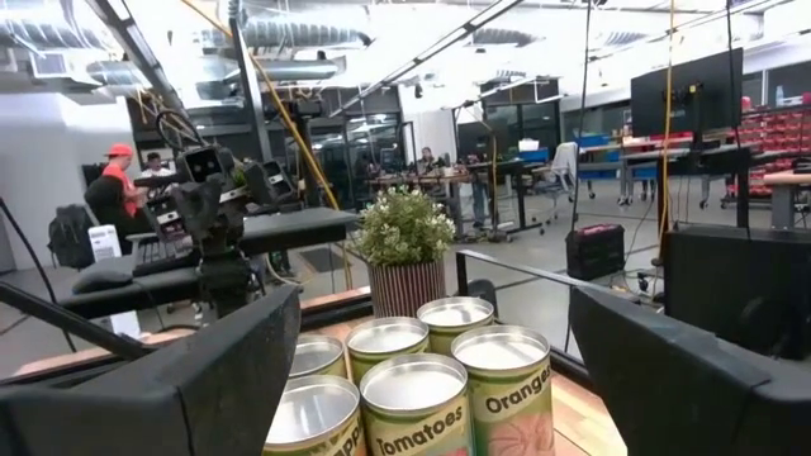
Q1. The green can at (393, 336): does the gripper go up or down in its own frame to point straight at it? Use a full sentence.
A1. In the gripper's own frame, pointing straight at the green can at (393, 336) requires the gripper to move down.

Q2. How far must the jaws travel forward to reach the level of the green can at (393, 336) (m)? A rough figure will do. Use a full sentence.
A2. The forward distance from the fingertips along the tool axis to the green can at (393, 336) is 0.18 metres.

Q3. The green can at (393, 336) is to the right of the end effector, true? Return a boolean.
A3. false

